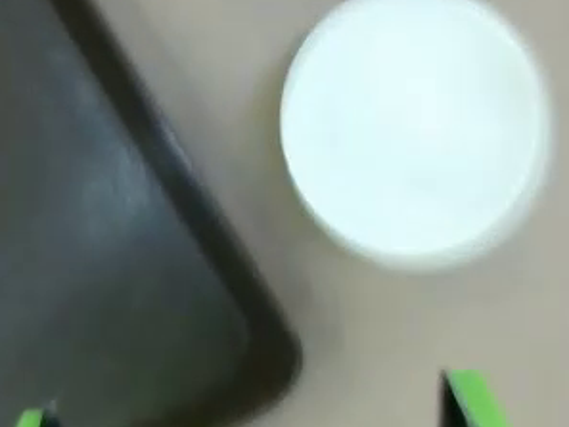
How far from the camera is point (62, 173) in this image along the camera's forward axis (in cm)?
28.7

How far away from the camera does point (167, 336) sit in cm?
30.6

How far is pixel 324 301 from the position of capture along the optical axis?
1.008 ft

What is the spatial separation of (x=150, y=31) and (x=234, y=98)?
47 millimetres

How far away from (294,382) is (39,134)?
0.156 metres

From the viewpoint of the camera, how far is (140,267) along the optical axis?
298 millimetres

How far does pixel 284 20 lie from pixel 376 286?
0.122 meters

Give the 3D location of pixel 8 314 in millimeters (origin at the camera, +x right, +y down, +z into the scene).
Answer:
(-124, 48, 297)

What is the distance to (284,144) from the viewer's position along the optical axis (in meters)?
0.282

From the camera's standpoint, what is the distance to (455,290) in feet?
1.015

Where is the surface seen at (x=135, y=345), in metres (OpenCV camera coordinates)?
(-0.066, 0.061, 0.306)

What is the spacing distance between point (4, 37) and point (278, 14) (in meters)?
0.119

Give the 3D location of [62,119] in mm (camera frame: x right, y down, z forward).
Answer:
(-94, -39, 283)

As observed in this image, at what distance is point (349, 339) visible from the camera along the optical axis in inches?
12.24

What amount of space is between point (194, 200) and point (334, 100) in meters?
0.072

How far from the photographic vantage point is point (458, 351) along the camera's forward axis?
1.032 feet

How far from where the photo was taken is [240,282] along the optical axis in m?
0.301

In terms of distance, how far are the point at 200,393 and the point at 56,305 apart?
77 millimetres
